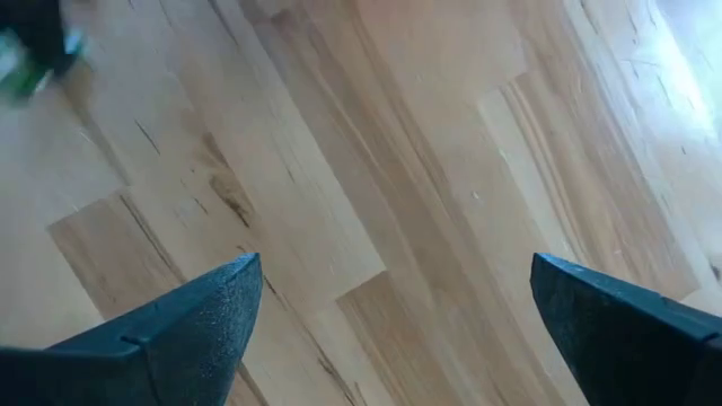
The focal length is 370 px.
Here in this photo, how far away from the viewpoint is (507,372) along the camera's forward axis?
0.204 m

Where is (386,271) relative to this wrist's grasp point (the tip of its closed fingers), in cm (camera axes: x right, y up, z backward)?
(0.1, -1.7, -8.5)

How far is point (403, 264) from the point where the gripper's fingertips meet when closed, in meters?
0.088

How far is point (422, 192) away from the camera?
0.196 meters

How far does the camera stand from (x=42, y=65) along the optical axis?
166 mm

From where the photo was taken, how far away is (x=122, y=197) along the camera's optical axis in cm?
17.5

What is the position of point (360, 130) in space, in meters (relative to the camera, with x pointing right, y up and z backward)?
(-0.002, 0.039, -0.192)

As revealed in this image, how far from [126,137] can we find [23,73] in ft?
0.158

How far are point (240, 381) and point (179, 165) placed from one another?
0.112 meters

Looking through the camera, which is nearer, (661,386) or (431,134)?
(661,386)

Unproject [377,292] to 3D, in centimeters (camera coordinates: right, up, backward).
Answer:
(0.7, -4.7, -19.3)

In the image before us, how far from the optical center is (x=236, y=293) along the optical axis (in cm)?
8.9

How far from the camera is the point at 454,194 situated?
7.83 inches

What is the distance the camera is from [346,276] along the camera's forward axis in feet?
0.625

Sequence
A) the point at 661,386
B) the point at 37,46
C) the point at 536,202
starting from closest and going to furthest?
the point at 661,386 < the point at 37,46 < the point at 536,202

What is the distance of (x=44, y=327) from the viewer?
0.170m

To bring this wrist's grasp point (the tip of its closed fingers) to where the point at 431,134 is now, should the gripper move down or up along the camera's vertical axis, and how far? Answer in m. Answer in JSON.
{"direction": "up", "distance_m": 0.056}

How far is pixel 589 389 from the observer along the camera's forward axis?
0.084 meters

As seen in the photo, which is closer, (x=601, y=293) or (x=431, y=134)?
(x=601, y=293)

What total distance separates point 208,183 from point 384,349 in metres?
0.125

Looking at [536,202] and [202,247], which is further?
[536,202]

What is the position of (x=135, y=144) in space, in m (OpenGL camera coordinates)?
(-0.111, 0.029, -0.176)

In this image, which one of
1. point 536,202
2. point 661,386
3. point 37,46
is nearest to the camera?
point 661,386

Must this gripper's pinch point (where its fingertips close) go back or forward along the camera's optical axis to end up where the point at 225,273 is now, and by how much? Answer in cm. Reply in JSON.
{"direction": "back", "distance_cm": 1.9}

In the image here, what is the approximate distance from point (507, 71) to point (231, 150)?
0.155 metres

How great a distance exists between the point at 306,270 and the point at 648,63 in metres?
0.234

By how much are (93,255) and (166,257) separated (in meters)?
0.033
